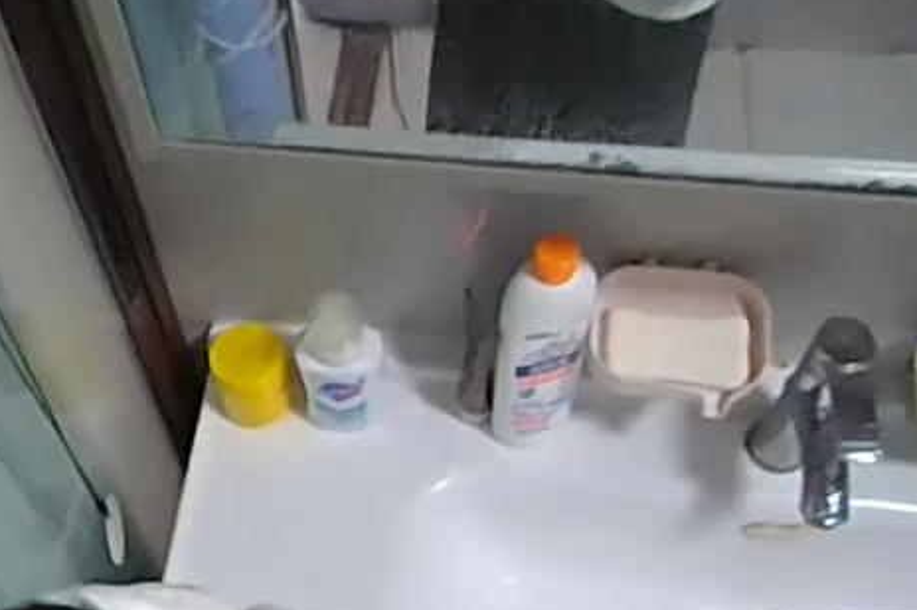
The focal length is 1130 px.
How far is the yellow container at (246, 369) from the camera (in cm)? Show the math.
Edges: (250, 322), (251, 428)
Actual size ≈ 8.9 cm
Size in pixels = sqrt((251 - 250)^2 + (428 - 322)^2) = 106 px
Depth = focal length * actual size / size in pixels = 1130 * 8.9 / 106 = 94.9 cm
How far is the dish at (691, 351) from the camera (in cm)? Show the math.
Edges: (589, 341), (772, 341)
Actual size ≈ 13.8 cm
Size in pixels = 772 - 589 = 183 px
Depth = focal length * actual size / size in pixels = 1130 * 13.8 / 183 = 85.2 cm
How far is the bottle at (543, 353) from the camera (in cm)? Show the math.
Edges: (564, 234), (515, 446)
Actual size ≈ 16.8 cm
Size in pixels = sqrt((564 - 515)^2 + (446 - 234)^2) = 218 px
Depth = focal length * actual size / size in pixels = 1130 * 16.8 / 218 = 87.1 cm
